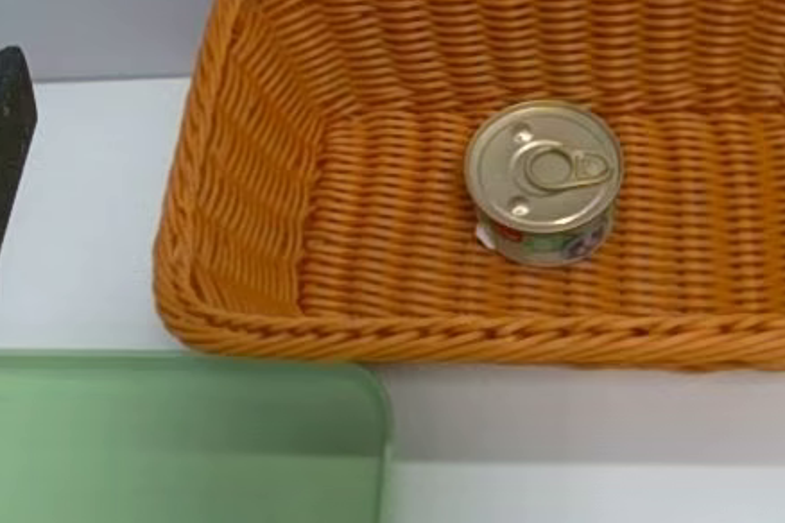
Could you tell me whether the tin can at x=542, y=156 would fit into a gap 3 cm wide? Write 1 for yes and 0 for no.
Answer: 0
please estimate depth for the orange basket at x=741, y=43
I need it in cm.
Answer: I'd say 52.0 cm.
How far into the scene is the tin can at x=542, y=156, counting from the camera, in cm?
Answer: Somewhere near 49.8 cm.
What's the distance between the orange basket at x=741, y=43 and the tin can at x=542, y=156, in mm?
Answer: roughly 107 mm
